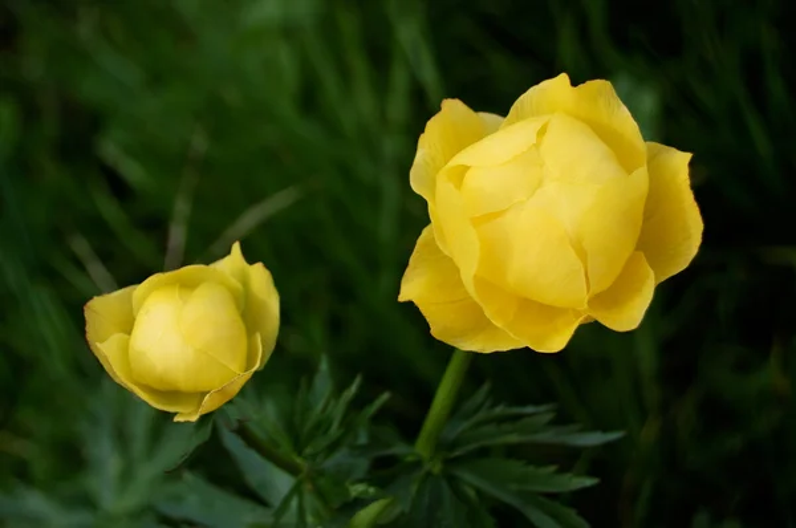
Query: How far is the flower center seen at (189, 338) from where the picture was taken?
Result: around 192 mm
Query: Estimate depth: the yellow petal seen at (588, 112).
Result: around 188 mm
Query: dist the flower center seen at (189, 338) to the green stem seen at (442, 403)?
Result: around 40 mm
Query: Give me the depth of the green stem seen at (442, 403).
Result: around 210 mm
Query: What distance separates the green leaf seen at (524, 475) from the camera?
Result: around 221 mm
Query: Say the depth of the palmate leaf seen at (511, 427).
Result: around 225 mm
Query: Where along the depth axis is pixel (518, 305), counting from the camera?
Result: around 185 mm
